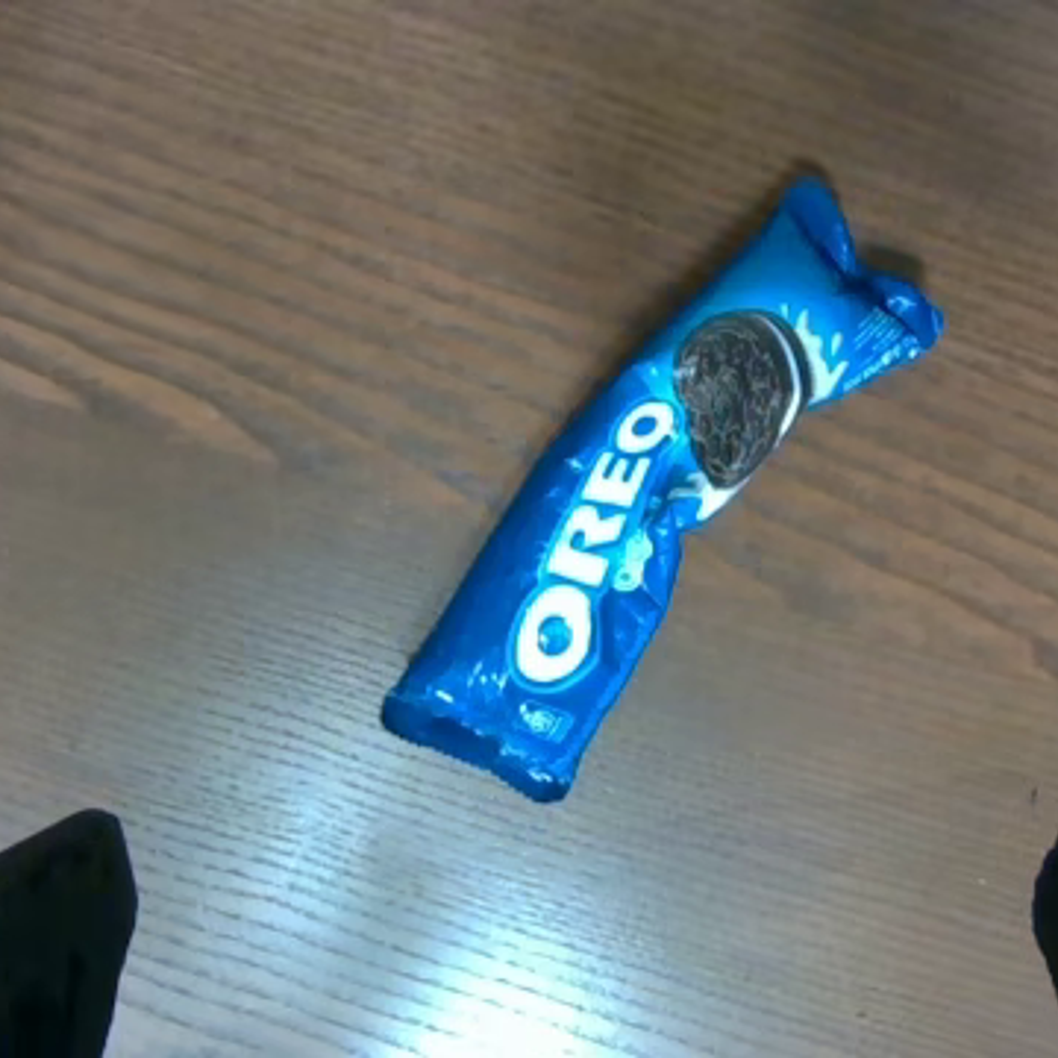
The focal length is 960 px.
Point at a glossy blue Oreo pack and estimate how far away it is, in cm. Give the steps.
Position in the image: (648, 501)
Opposite edges: (447, 754), (856, 257)
Size in the image = sqrt((856 - 447)^2 + (754 - 257)^2) = 644 px
Real size: about 18.6 cm
Distance = focal length * real size / size in the image = 960 * 18.6 / 644 = 27.7 cm
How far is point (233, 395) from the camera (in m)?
0.290
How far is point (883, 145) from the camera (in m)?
0.289
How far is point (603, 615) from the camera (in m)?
0.270
